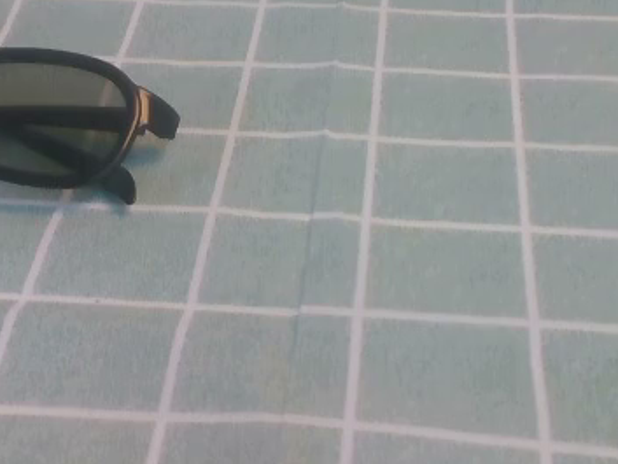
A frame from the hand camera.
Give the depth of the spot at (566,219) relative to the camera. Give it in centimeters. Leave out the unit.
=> 32.6
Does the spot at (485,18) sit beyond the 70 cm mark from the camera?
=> No.
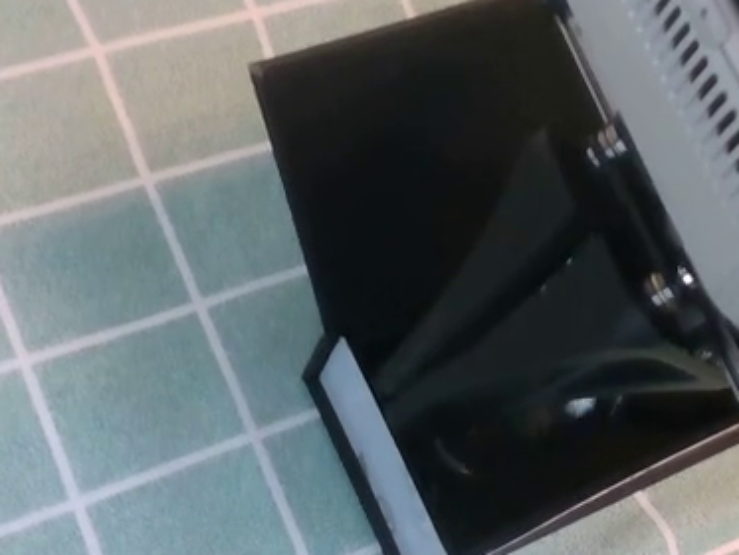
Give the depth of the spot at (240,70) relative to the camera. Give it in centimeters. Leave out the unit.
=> 36.7
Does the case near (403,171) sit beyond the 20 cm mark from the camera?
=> Yes.
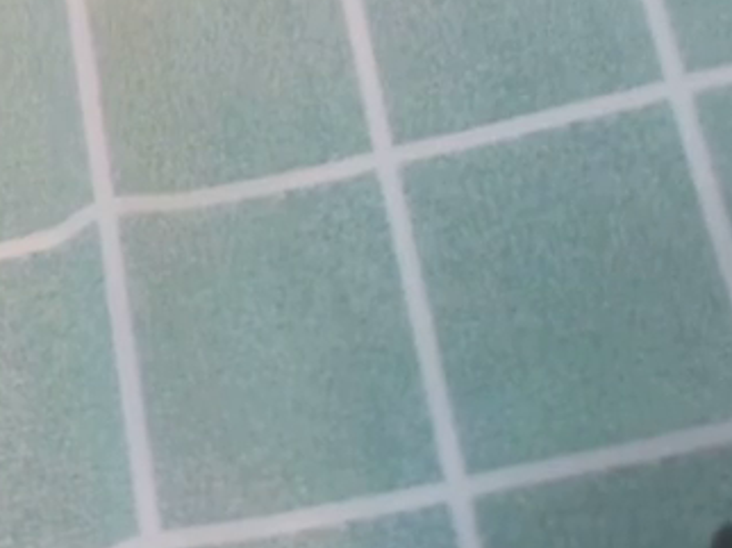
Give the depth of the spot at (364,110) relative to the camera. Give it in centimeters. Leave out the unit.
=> 20.5
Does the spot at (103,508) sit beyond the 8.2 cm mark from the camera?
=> Yes.
